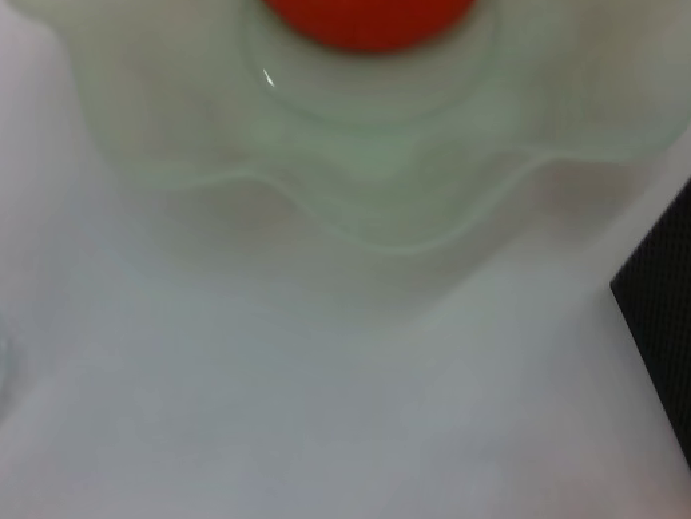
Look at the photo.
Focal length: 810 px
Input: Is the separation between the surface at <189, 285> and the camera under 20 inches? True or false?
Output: true
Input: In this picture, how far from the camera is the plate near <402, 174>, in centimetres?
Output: 26.4 centimetres.
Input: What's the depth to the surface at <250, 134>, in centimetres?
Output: About 27.0 centimetres from the camera.
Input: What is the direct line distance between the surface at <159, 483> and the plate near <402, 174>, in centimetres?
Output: They're about 12.1 centimetres apart.
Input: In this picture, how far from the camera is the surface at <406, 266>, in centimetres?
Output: The depth is 25.3 centimetres.
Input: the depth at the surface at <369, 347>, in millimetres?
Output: Looks like 242 millimetres.
